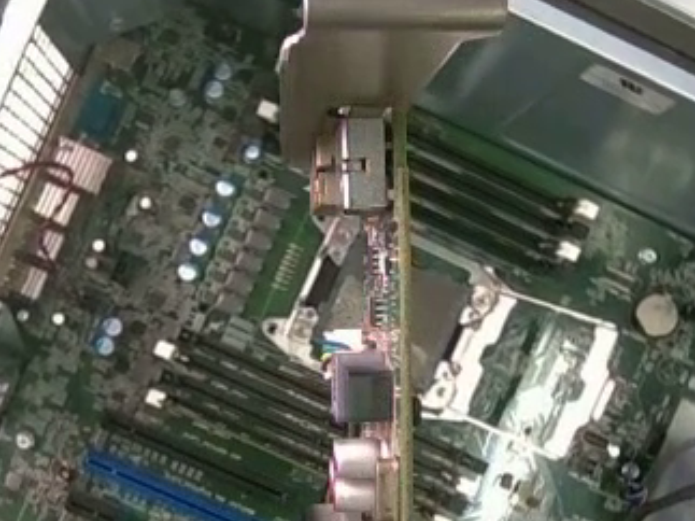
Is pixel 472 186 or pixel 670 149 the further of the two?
pixel 472 186

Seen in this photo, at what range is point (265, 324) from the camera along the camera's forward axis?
386mm

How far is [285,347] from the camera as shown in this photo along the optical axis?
0.385 meters

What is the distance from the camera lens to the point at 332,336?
369 mm

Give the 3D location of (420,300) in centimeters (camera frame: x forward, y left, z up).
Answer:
(39.1, -3.3, -1.9)

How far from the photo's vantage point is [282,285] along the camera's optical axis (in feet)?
1.272

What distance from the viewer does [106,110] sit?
382 millimetres

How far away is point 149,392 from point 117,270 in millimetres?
57

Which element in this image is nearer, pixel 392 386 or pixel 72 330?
pixel 392 386

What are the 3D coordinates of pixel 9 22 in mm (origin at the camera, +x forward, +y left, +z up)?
(254, 100, 70)

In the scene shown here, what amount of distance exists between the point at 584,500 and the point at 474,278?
116 millimetres

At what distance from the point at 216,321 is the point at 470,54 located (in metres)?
0.160

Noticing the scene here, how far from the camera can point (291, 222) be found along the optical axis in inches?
15.37

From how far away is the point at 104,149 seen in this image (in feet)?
1.255

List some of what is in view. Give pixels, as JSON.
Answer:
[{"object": "gpu", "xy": [366, 407]}]

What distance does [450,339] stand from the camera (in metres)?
0.390

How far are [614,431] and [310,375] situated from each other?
0.144 m

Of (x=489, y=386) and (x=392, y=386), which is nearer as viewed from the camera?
(x=392, y=386)
